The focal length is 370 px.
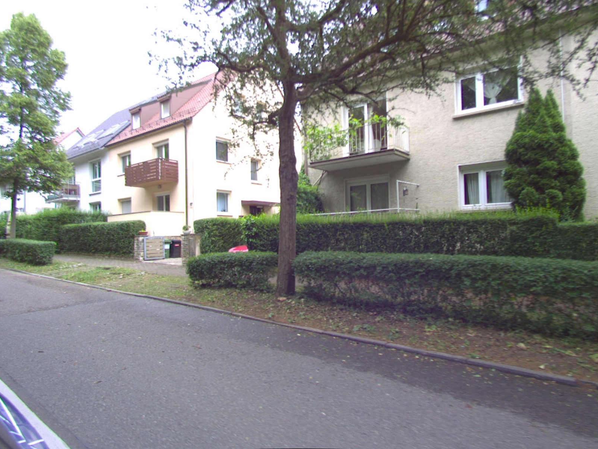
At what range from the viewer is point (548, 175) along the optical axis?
9.14 meters

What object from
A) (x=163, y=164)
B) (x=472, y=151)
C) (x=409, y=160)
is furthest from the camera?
(x=163, y=164)

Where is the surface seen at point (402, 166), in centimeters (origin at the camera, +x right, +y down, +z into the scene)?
(352, -191, 1261)

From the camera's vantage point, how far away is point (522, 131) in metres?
9.54

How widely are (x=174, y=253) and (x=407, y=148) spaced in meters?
12.2

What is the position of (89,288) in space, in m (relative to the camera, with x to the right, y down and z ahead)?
(-5.62, 1.66, 10.07)

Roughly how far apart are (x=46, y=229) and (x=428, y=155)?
23.2 m

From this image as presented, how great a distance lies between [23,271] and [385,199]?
45.3 feet

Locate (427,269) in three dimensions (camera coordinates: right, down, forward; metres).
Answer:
(1.84, 0.63, 5.35)

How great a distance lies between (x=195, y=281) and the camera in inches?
402

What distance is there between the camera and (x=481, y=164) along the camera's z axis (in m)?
11.2

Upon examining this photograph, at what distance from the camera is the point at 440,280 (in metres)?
5.32

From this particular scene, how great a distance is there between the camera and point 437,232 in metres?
9.15

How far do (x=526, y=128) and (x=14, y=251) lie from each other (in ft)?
68.0

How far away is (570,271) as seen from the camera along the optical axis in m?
4.24

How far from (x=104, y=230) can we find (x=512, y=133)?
1803 cm

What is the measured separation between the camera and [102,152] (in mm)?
25625

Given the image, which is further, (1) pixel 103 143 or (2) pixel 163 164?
(1) pixel 103 143

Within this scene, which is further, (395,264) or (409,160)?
(409,160)

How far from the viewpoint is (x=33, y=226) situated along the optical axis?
2524 centimetres

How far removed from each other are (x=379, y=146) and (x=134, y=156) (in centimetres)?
1579

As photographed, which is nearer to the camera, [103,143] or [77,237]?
[77,237]

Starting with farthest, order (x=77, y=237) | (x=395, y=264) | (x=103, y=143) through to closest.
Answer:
(x=103, y=143) > (x=77, y=237) > (x=395, y=264)
